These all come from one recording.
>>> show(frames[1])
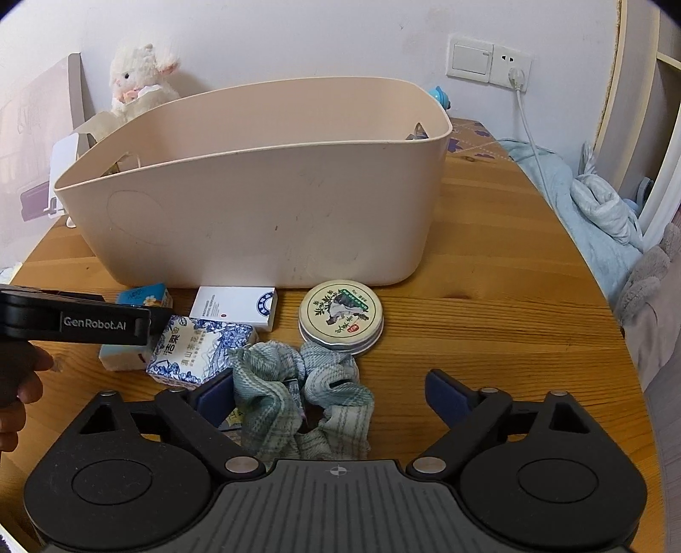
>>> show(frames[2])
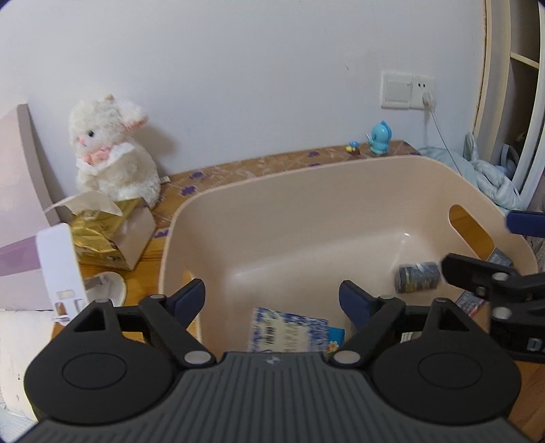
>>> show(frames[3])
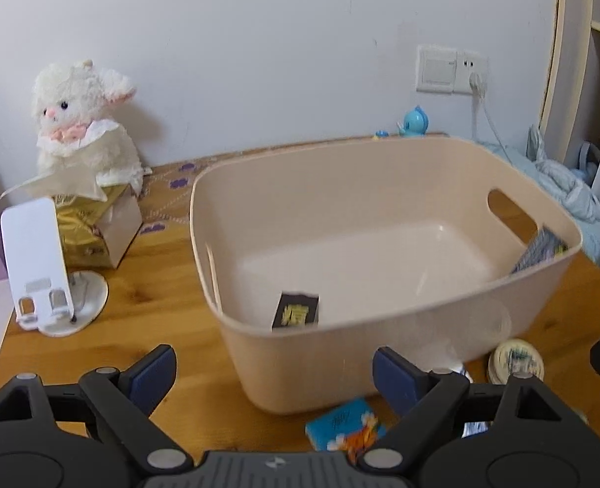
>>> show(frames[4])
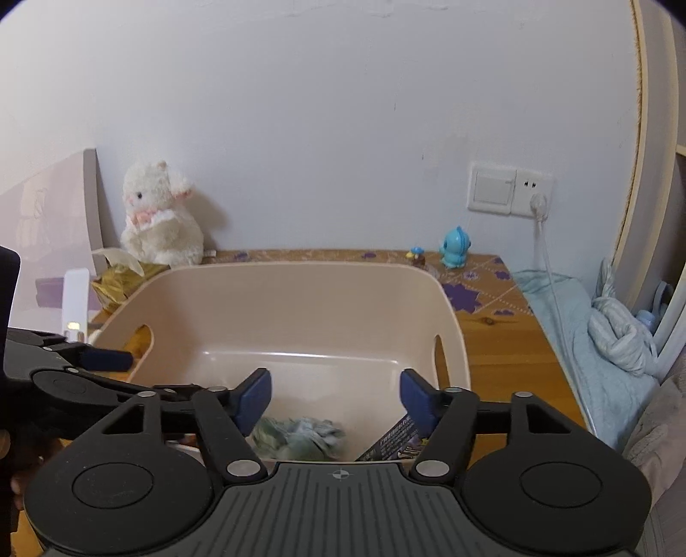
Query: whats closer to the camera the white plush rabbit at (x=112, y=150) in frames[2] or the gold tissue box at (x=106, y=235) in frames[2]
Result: The gold tissue box
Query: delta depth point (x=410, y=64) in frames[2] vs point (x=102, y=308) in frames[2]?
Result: 36.7 cm
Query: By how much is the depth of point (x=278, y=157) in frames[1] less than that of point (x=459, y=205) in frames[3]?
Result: 25.9 cm
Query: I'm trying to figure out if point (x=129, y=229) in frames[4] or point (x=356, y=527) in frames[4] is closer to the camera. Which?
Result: Point (x=356, y=527) in frames[4]
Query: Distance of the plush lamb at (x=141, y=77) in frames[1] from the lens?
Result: 38.1 cm
